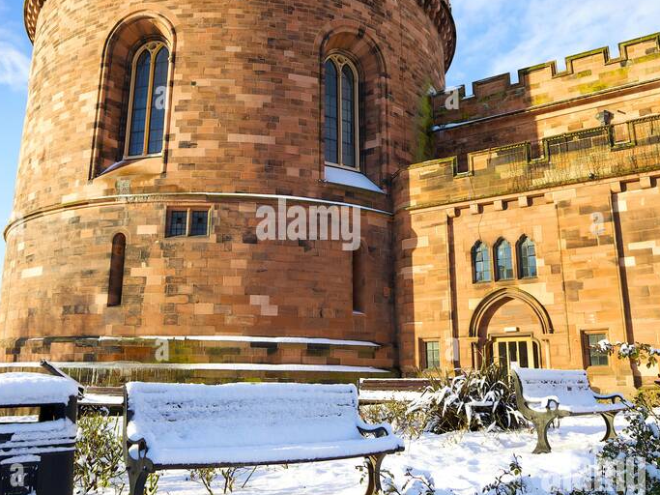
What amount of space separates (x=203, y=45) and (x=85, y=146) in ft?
12.4

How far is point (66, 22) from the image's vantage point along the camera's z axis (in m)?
14.9

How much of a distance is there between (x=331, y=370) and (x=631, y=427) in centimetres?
795

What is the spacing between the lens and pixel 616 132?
12132 mm

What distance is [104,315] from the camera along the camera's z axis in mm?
12094

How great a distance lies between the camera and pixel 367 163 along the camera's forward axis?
15297mm

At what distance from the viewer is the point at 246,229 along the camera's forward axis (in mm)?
12538

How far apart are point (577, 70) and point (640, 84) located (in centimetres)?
172

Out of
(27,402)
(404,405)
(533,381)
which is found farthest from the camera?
(404,405)

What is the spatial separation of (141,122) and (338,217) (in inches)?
221

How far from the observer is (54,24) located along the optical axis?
602 inches

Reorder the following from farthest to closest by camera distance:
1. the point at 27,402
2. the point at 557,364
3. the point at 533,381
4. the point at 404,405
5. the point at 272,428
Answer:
the point at 557,364
the point at 404,405
the point at 533,381
the point at 272,428
the point at 27,402

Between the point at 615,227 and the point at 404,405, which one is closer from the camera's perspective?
the point at 404,405

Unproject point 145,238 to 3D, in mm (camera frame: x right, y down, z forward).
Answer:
(-4165, -197, 12454)

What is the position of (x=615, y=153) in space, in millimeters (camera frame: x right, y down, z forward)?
(5884, -1935, 11953)

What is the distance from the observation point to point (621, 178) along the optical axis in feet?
38.6

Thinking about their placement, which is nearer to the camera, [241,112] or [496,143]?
[241,112]

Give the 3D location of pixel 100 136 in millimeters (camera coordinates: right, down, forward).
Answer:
(-5610, -2690, 13585)

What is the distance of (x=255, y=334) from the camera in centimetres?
1199

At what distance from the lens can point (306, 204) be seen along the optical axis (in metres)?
13.2

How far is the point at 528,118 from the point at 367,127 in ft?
15.4

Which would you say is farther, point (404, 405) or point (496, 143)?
point (496, 143)

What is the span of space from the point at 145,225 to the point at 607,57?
41.4 feet
